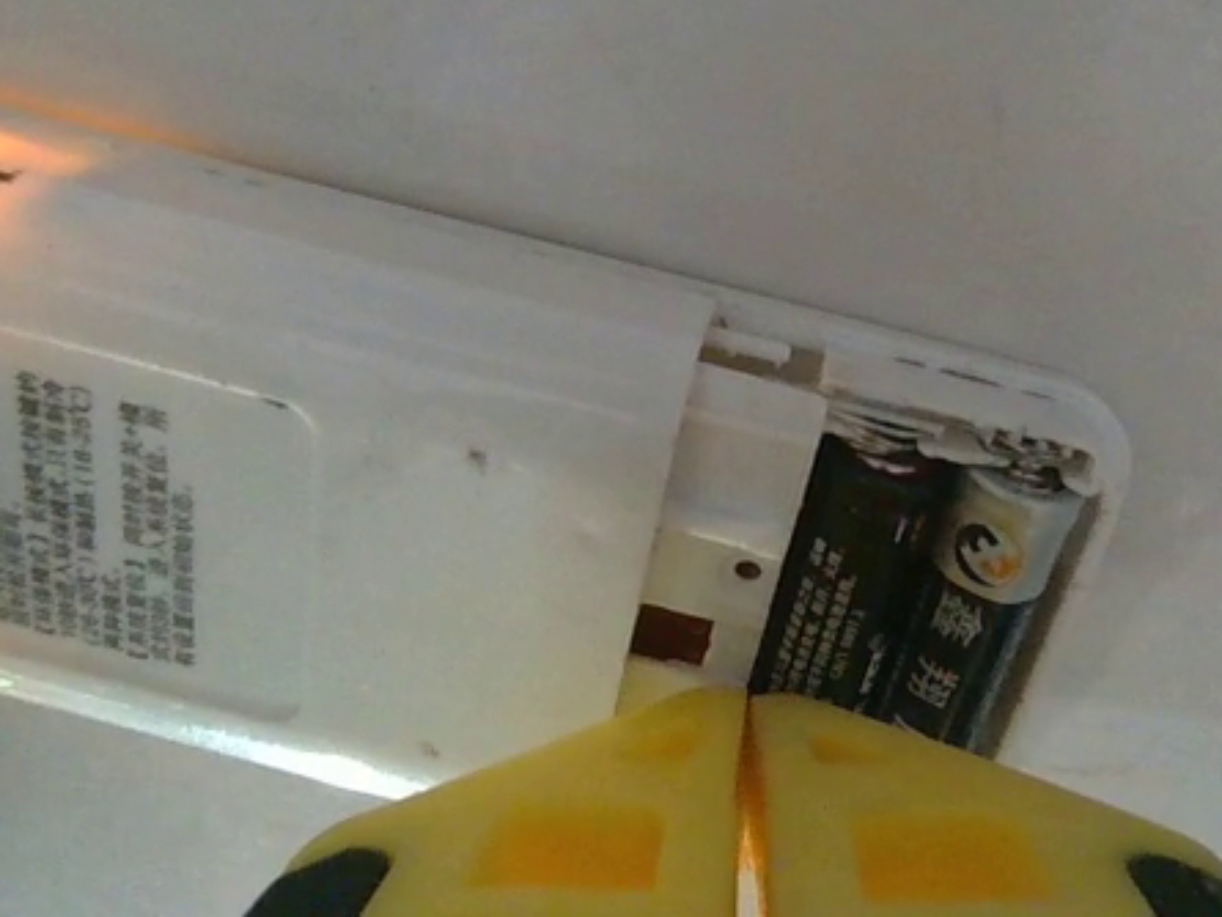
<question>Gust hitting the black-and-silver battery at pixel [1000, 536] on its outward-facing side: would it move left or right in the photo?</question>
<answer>Left.</answer>
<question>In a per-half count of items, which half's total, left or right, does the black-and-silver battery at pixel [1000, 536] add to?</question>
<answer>Right.</answer>
